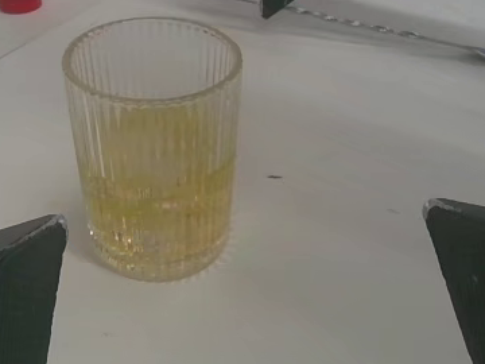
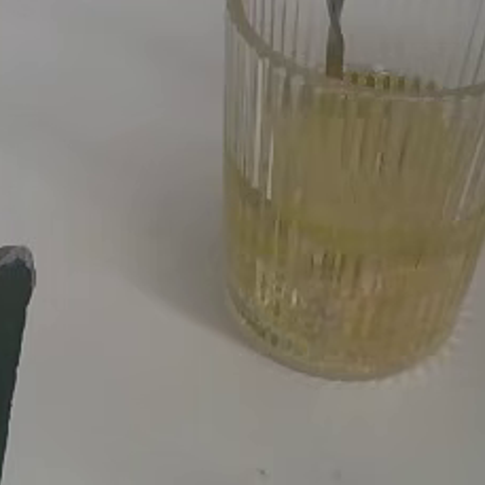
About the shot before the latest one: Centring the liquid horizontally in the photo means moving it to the right.
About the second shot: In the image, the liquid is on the right.
